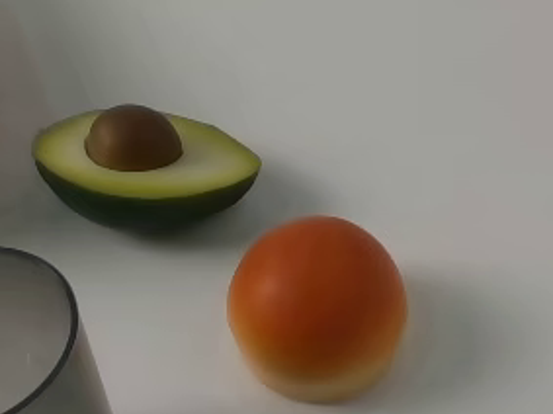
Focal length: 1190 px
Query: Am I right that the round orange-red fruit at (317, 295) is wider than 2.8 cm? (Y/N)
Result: Y
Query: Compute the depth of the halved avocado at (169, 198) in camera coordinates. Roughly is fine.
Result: About 47 cm
